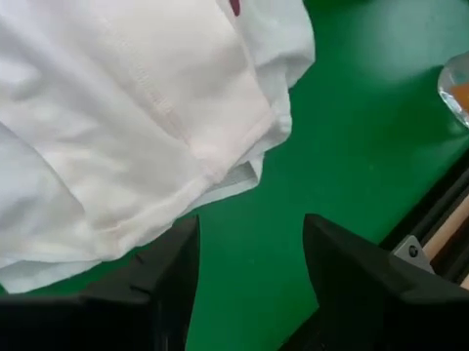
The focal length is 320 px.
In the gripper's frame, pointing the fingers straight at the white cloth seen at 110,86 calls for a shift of 2.2 in to the left and 1.8 in up.
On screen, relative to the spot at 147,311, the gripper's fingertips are higher.
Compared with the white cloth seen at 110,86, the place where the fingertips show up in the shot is lower.
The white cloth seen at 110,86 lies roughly 3.1 in from the fingertips.
